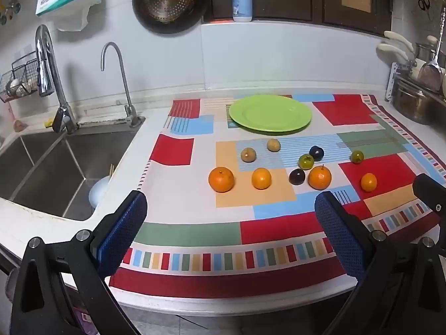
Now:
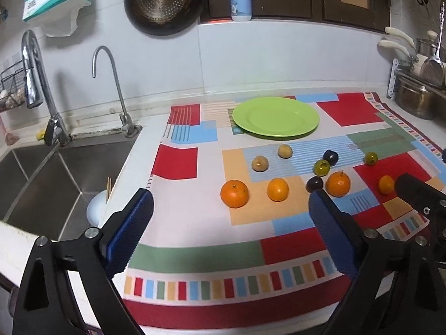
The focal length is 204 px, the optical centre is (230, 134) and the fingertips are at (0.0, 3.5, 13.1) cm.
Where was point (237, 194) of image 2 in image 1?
[223, 179]
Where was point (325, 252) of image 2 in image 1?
[300, 239]
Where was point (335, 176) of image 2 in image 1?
[316, 169]
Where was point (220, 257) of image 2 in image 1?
[202, 234]
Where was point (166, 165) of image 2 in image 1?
[164, 153]
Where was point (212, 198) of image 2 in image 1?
[202, 183]
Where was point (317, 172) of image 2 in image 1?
[302, 165]
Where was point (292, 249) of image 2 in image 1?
[268, 232]
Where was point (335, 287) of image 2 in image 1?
[305, 272]
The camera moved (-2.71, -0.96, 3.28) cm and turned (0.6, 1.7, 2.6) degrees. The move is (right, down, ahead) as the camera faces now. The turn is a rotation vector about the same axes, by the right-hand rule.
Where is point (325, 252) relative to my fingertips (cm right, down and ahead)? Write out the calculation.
In image 1: (300, 239)
Lens distortion: too large to triangulate
Depth ≈ 20.4 cm
Right of the camera ≈ 11.9 cm
Down from the camera ≈ 14.7 cm
From the fingertips = (right, down, depth) - fingertips = (11.9, 14.7, 20.4) - (0.0, 3.5, 13.1) = (11.9, 11.2, 7.3) cm
Between the fingers? no
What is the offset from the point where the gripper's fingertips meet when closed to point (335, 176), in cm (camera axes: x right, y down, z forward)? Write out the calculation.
In image 1: (316, 169)
Lens distortion: too large to triangulate
Depth ≈ 27.7 cm
Right of the camera ≈ 15.9 cm
Down from the camera ≈ 6.4 cm
From the fingertips = (right, down, depth) - fingertips = (15.9, 6.4, 27.7) - (0.0, 3.5, 13.1) = (15.9, 2.9, 14.6) cm
Between the fingers? no
